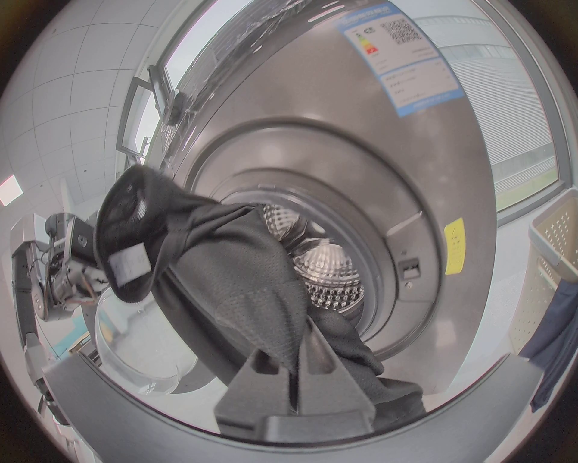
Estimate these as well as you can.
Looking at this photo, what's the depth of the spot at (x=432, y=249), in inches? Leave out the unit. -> 4.5
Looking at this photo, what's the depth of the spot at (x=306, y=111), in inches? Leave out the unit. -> 4.6
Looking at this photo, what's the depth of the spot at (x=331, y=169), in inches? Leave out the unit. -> 5.4
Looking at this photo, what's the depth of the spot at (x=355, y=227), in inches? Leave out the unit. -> 5.9
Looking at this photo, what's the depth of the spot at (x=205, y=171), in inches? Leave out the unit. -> 8.3
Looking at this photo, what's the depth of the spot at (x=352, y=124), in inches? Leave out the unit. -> 4.2
